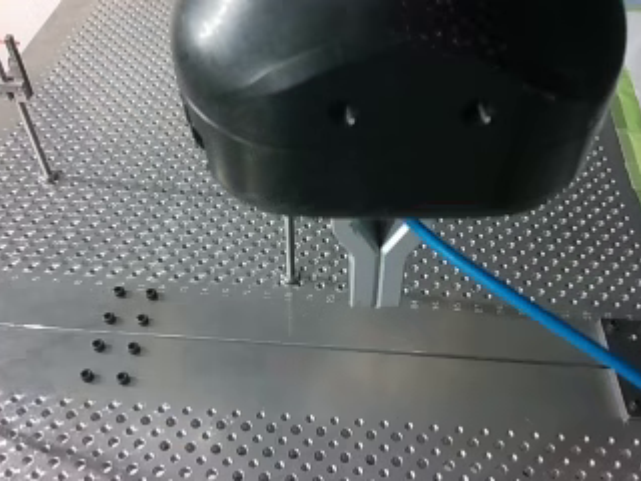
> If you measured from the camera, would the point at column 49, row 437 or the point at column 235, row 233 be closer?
point at column 49, row 437
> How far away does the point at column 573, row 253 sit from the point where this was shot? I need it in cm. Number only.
62
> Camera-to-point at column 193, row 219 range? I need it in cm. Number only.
65
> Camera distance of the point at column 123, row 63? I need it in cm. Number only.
85
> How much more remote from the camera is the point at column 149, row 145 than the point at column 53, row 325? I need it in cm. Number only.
18
